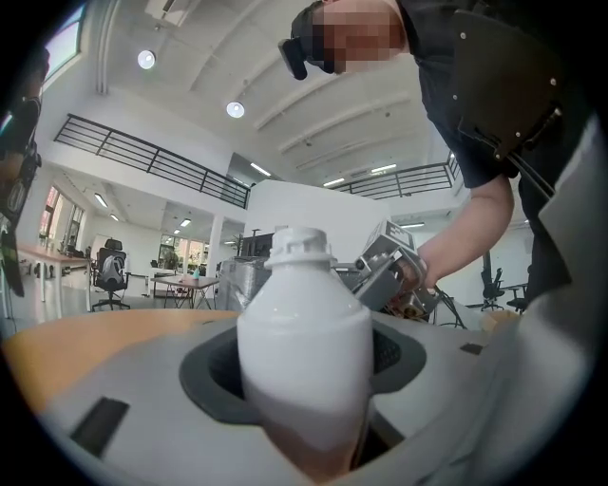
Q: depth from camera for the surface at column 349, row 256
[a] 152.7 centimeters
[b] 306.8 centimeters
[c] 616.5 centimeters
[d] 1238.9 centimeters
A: b
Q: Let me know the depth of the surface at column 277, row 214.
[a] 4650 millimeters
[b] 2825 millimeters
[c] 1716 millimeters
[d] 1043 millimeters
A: a
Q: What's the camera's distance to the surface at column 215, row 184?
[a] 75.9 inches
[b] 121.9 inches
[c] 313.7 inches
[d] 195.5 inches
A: d
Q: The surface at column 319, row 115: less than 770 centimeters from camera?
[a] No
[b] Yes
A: b
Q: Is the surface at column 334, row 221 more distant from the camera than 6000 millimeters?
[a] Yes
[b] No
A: b
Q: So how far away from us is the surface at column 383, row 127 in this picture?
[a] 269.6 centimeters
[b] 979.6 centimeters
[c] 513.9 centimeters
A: c
